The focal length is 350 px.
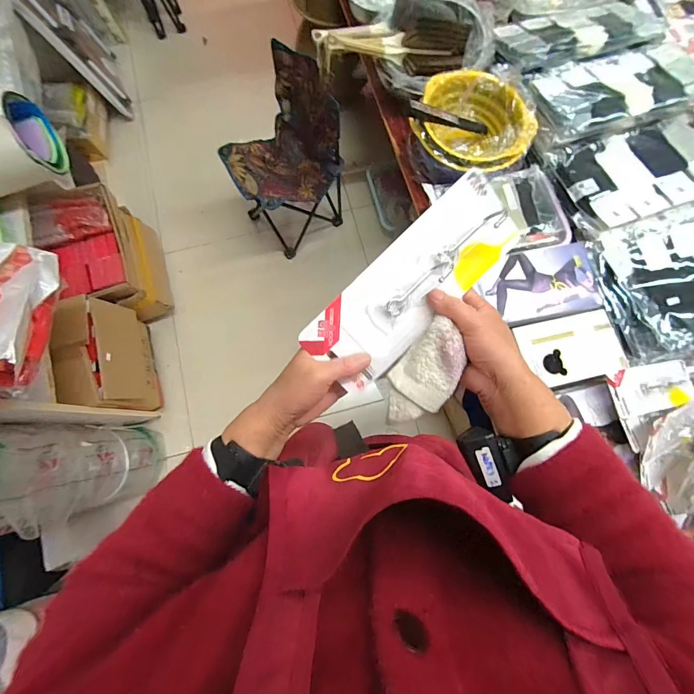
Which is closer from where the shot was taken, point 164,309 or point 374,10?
point 374,10

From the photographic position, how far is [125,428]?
3.819ft

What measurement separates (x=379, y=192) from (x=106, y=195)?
1015 mm

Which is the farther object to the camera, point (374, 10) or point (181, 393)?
point (181, 393)

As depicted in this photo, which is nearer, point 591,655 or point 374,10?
point 591,655

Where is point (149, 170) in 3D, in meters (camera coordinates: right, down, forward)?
(-0.870, -0.775, 1.540)

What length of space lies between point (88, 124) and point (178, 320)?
3.122 feet

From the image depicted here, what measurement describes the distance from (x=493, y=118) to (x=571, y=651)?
1.11 metres

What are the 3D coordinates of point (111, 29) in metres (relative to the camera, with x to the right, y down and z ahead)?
(-1.166, -1.570, 1.729)

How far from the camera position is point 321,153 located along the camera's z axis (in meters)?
1.13

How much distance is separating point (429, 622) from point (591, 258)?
0.87 meters

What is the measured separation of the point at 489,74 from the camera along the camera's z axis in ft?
2.88

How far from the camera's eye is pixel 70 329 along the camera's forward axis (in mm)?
955

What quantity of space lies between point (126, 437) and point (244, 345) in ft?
1.72

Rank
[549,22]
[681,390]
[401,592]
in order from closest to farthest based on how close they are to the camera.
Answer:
1. [401,592]
2. [681,390]
3. [549,22]

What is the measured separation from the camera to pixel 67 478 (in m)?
0.84

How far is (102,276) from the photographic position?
3.781ft

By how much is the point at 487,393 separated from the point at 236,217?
1.46m

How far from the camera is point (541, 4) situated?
110.9 centimetres

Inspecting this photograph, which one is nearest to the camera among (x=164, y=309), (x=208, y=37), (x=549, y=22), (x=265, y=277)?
(x=549, y=22)

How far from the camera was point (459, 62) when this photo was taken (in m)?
0.98

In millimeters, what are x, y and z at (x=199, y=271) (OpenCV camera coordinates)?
(-575, -293, 1360)

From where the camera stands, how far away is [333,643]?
0.516ft
